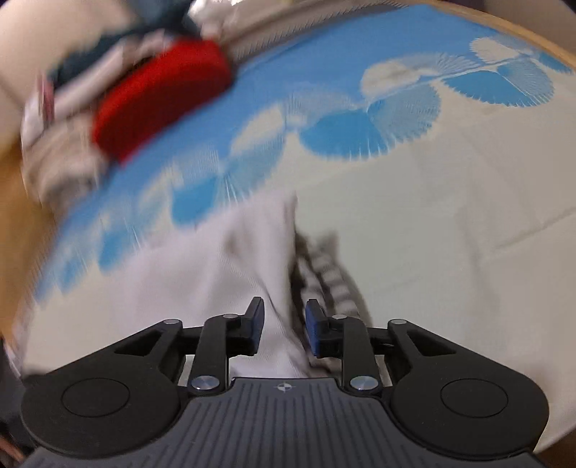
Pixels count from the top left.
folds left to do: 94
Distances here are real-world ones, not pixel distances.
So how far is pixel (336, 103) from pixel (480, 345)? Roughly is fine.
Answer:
About 47 cm.
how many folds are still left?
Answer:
There are 94 folds left to do.
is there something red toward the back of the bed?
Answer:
yes, there is
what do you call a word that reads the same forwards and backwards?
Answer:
a palindrome
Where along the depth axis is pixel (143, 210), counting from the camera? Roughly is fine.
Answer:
About 60 cm.
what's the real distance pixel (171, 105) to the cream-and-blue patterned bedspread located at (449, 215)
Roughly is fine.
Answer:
About 90 cm.
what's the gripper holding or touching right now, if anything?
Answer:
nothing clearly held
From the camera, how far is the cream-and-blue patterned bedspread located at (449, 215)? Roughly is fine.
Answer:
About 25 cm.
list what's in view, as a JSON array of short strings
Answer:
["black gripper", "bed with cream-and-blue cover", "crumpled white cloth", "grey striped cloth", "red cloth item", "dark cloth item"]
